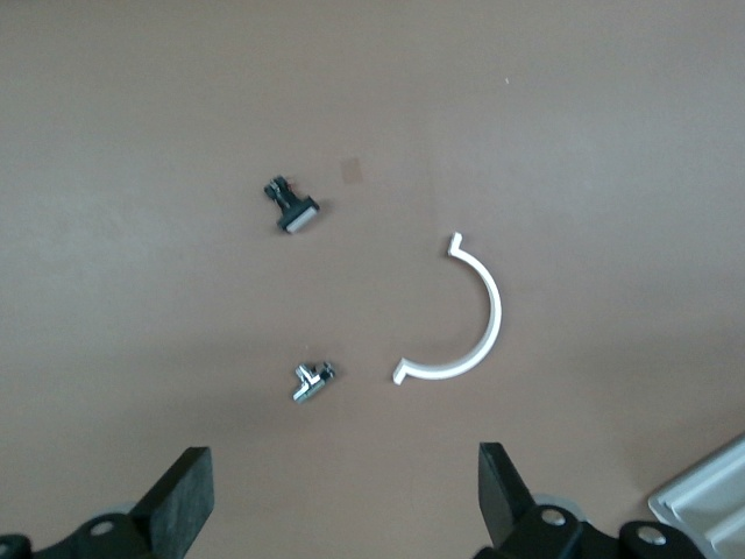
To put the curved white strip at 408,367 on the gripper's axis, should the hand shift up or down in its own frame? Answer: down
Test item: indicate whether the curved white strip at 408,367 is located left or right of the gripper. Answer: right
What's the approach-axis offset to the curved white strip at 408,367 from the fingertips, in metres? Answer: 0.377
